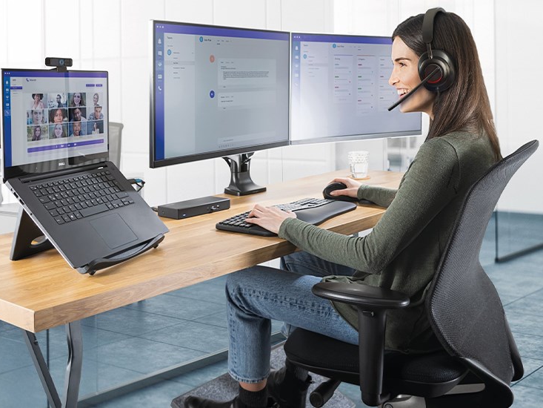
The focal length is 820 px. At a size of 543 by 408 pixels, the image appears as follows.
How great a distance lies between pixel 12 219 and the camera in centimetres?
248

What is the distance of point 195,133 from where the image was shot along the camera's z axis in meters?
2.37

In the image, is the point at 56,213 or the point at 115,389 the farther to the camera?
the point at 115,389

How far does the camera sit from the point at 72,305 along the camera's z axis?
145 cm

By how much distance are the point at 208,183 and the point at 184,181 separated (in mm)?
142

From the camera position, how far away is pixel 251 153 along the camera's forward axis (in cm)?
268

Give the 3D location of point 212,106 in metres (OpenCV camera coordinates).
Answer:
(-0.17, -0.29, 2.42)

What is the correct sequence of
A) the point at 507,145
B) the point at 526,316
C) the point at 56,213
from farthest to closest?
the point at 507,145, the point at 526,316, the point at 56,213

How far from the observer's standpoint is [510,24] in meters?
5.07

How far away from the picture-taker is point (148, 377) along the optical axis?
3.08 metres

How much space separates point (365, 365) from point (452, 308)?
0.22m

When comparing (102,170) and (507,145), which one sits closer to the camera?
(102,170)

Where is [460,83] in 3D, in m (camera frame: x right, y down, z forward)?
(0.43, -0.27, 1.83)

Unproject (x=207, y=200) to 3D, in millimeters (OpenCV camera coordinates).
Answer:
(-191, -10, 2448)

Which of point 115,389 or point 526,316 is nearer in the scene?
point 115,389

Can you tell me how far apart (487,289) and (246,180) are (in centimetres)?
111

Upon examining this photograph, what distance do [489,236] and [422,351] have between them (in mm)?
3480

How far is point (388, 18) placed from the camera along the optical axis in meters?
4.61

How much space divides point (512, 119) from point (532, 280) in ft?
3.54

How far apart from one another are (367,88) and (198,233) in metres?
1.17

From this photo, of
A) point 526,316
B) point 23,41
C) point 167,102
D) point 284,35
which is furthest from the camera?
point 526,316

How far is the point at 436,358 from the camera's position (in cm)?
176

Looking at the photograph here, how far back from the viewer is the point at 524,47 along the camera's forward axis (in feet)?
17.2
